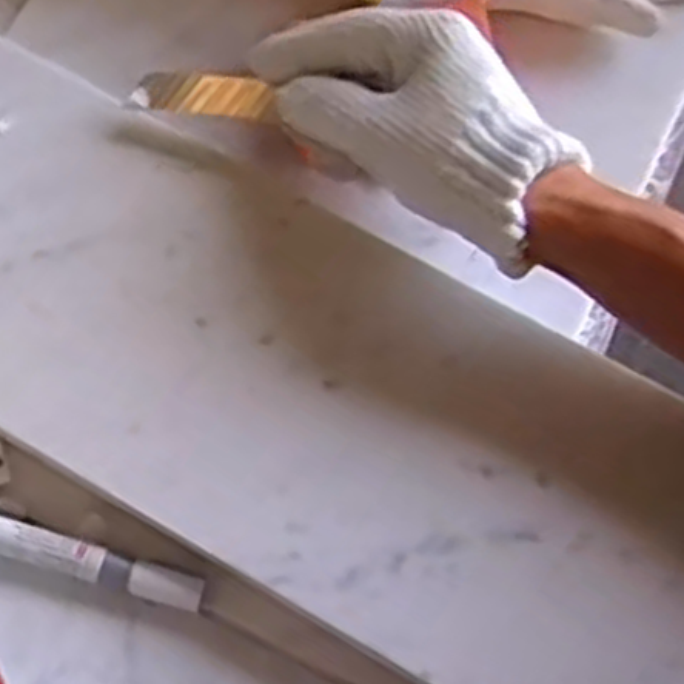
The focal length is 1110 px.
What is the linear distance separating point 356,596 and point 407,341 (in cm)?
10.5

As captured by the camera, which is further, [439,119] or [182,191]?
[182,191]

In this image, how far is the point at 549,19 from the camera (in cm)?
54.7

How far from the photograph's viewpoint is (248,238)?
471 millimetres

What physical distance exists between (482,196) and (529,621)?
0.161 meters

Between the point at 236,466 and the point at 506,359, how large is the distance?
118mm

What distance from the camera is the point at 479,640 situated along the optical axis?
1.389 ft

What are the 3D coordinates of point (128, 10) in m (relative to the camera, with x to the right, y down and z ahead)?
(-0.104, -0.162, 0.543)

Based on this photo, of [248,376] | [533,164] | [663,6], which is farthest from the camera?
[663,6]

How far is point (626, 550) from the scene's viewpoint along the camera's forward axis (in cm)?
43.9

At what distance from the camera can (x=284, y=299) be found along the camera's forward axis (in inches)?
18.20

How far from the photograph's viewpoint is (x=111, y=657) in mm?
438

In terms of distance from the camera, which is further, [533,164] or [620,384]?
[620,384]

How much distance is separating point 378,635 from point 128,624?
0.103 m

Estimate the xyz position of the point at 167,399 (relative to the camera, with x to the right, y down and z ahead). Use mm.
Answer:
(-70, 23, 442)

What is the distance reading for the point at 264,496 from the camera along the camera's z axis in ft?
1.427

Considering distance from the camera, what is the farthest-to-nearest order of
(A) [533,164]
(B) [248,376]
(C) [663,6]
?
(C) [663,6] → (B) [248,376] → (A) [533,164]

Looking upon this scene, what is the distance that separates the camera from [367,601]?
42.5cm

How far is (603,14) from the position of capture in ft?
1.756

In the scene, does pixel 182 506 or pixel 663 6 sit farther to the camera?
pixel 663 6

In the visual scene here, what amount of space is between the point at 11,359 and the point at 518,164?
0.214 m

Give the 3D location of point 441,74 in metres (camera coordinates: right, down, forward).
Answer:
(0.036, -0.099, 0.422)
